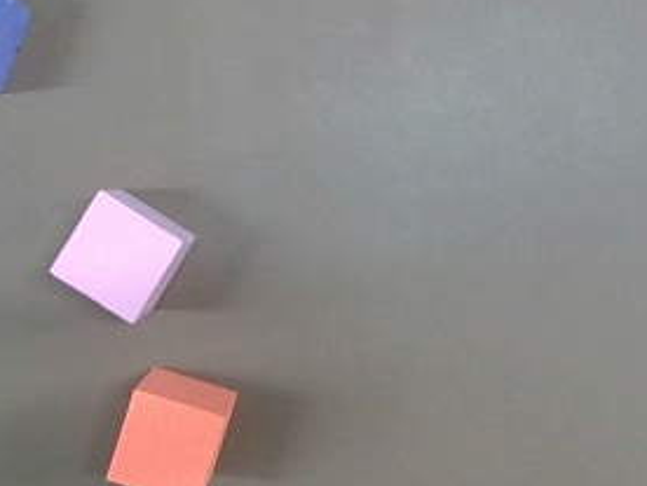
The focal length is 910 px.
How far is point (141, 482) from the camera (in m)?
0.558
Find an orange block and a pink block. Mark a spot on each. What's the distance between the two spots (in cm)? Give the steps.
Orange block: pixel (169, 447), depth ≈ 55.5 cm
Pink block: pixel (123, 254), depth ≈ 54.8 cm
Gap across the image ≈ 12.1 cm
Depth gap = 55.5 − 54.8 = 0.7 cm
Distance = √(gap across the image² + depth gap²) = √(12.1² + 0.7²) = 12.1 cm
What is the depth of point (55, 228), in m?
0.609
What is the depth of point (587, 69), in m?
0.611
